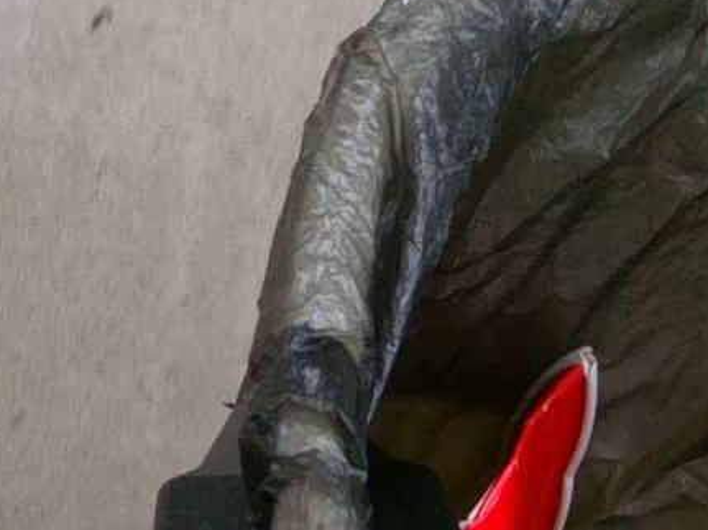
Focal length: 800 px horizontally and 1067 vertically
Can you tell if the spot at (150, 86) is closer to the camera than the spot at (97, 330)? No.
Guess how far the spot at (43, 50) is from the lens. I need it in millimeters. ~588 mm.
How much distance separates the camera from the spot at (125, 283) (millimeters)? ~520 mm.
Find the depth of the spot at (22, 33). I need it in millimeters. ~593 mm.
